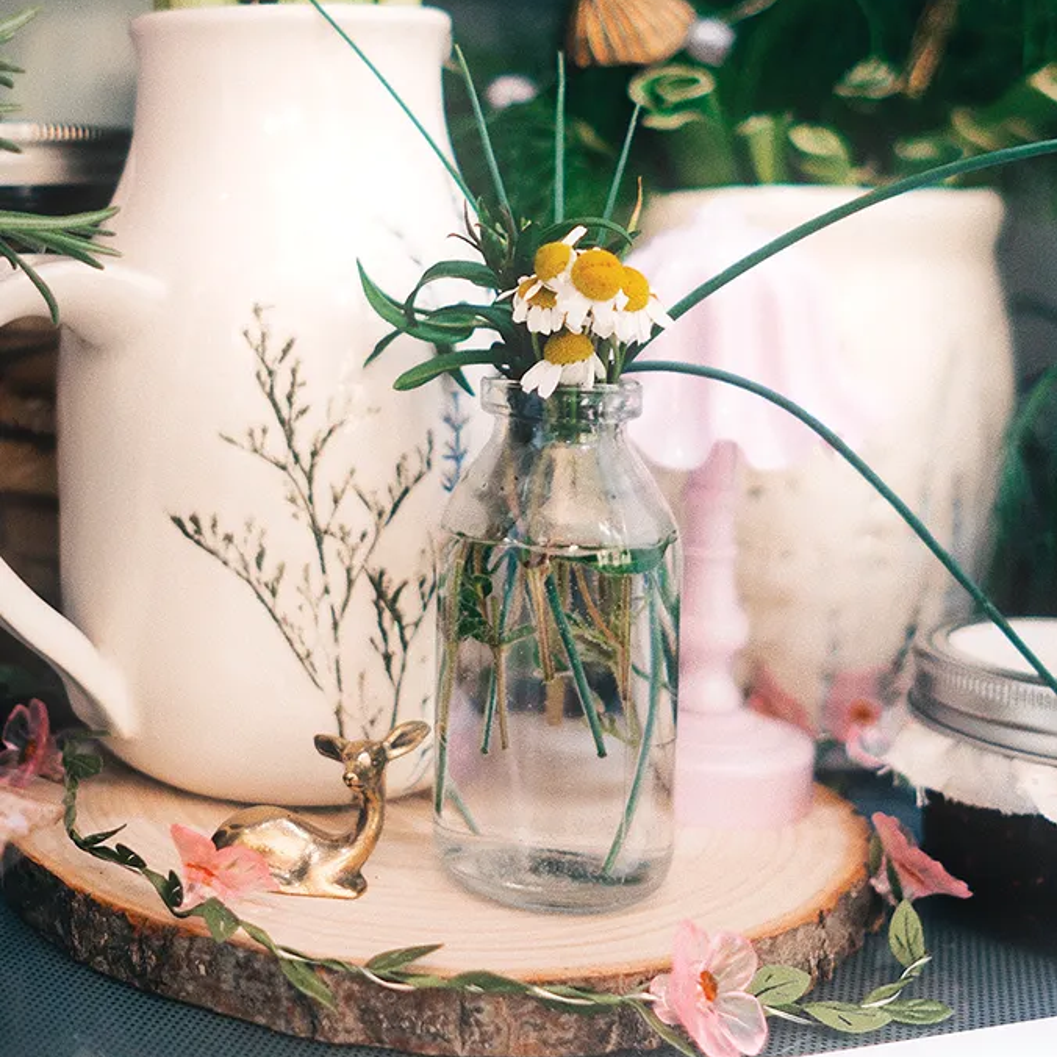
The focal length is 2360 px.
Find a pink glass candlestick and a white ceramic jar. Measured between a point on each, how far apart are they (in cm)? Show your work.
Pink glass candlestick: at (715, 449), depth ≈ 57.3 cm
White ceramic jar: at (902, 429), depth ≈ 62.6 cm
Offset across the image ≈ 5.3 cm
Depth offset = 62.6 − 57.3 = 5.3 cm
Total distance = √(offset across the image² + depth offset²) = √(5.3² + 5.3²) = 7.5 cm
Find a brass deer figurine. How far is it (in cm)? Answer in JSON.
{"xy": [311, 840], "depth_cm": 50.6}
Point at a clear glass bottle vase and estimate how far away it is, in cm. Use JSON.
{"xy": [558, 657], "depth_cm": 50.6}
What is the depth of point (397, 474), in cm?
53.7
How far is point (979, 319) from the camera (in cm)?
63.9
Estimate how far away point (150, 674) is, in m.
0.538
